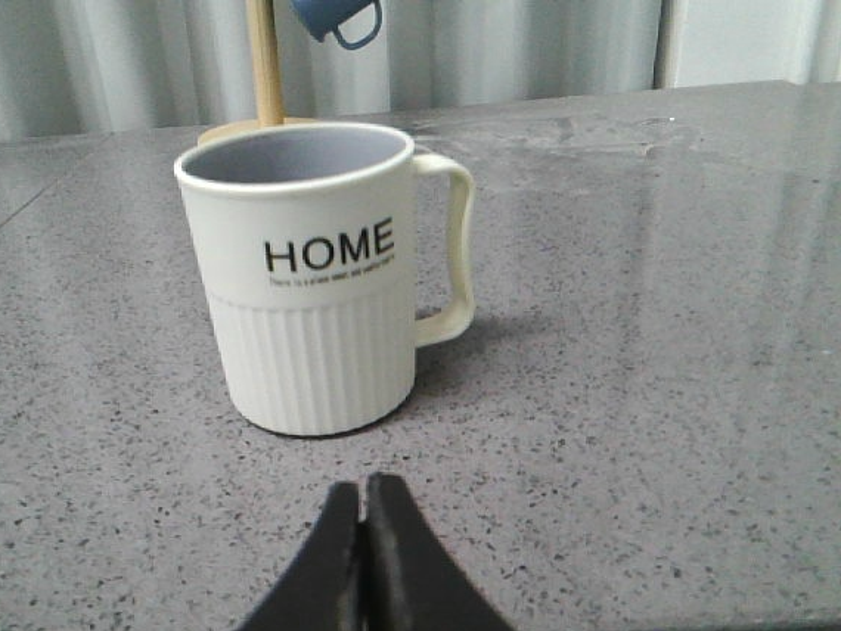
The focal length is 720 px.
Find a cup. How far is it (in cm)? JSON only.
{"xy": [303, 210], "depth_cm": 22.3}
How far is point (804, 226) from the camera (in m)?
0.41
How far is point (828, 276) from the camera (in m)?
0.36
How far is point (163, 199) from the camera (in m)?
0.54
